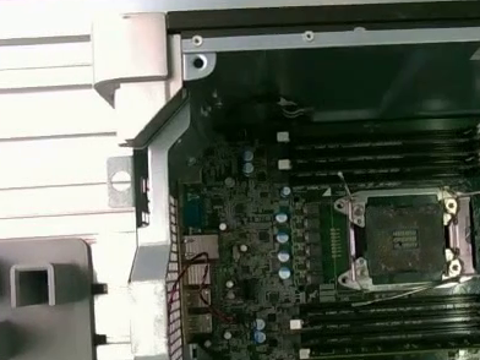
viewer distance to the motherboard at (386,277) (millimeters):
362
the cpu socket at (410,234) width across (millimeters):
89
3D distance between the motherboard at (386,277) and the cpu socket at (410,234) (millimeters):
37
